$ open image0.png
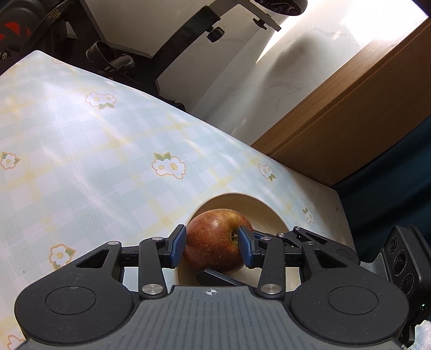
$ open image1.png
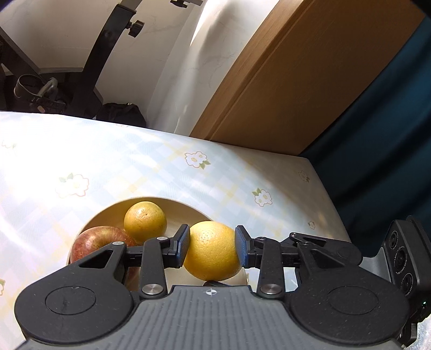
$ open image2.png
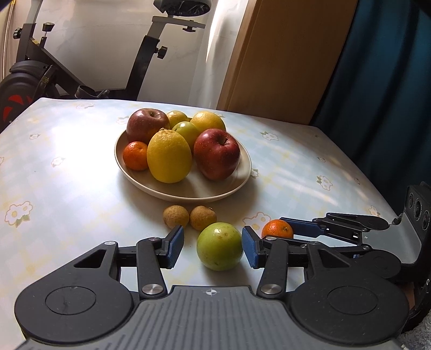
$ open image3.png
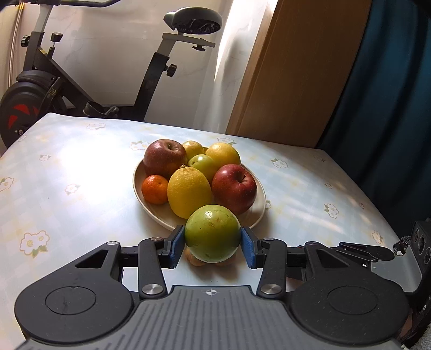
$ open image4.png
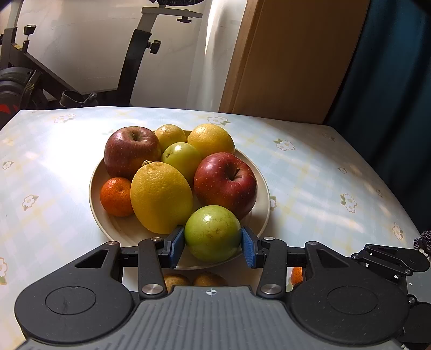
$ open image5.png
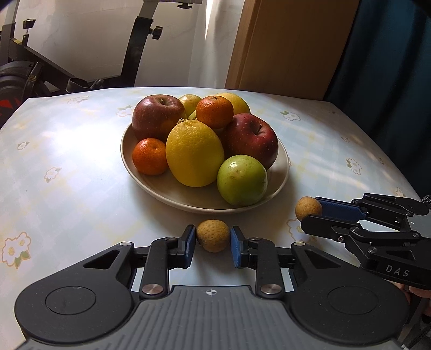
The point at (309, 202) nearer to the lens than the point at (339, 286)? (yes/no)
no
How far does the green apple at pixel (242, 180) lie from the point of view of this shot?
0.159 m
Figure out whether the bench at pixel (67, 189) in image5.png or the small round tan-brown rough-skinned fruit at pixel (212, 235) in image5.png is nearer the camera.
the small round tan-brown rough-skinned fruit
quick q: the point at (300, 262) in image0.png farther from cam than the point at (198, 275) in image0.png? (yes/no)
no
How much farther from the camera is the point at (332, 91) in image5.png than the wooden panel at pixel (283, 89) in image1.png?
0.187 m
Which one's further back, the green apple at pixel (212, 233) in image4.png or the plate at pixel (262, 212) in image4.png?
the plate
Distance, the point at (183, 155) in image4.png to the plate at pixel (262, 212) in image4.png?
0.102 m
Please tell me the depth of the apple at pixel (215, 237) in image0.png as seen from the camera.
0.150 m
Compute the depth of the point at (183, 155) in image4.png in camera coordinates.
0.203 m
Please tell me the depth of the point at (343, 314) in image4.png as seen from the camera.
0.042 m
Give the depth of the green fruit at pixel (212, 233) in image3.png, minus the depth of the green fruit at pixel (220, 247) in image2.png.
-0.037 m
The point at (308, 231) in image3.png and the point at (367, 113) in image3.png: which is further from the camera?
the point at (367, 113) in image3.png
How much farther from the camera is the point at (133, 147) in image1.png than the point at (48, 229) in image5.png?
0.142 m
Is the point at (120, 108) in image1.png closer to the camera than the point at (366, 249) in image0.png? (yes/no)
no
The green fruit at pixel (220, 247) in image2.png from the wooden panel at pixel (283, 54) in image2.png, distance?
0.509 m
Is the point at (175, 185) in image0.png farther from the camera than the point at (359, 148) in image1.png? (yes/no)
no
